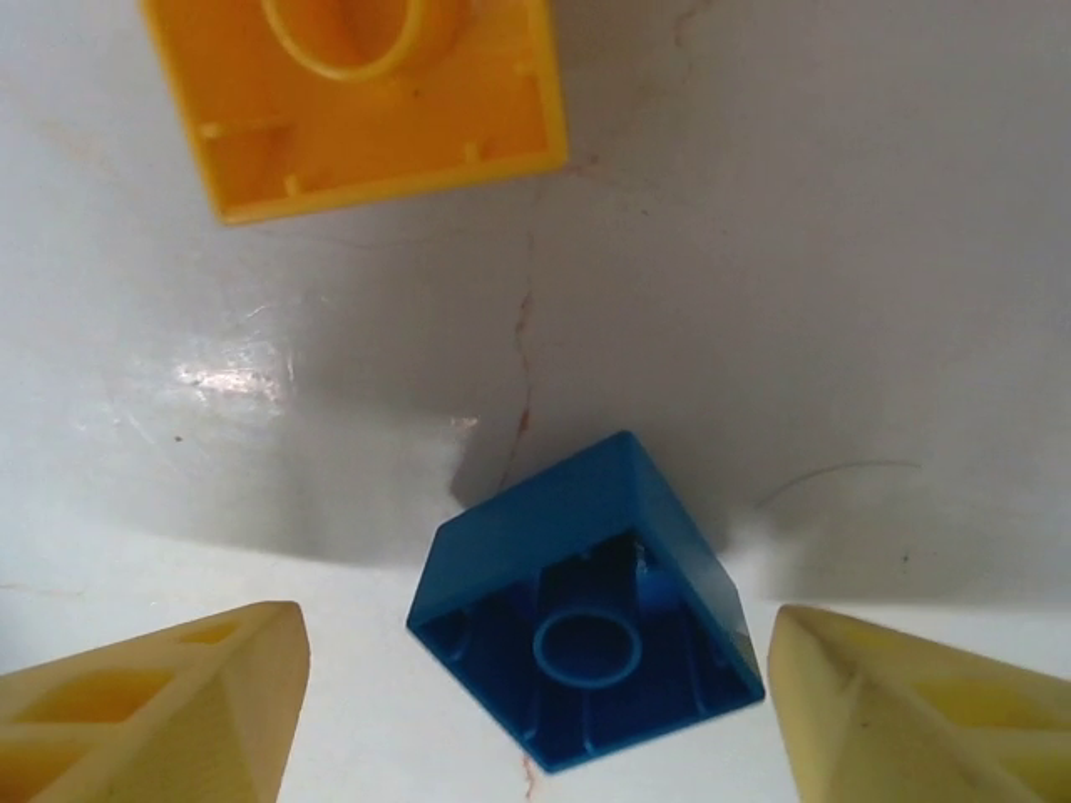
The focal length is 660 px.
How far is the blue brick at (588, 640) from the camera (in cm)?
8.8
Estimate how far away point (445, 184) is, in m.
0.057
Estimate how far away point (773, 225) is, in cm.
7.8
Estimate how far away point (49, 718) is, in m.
0.065
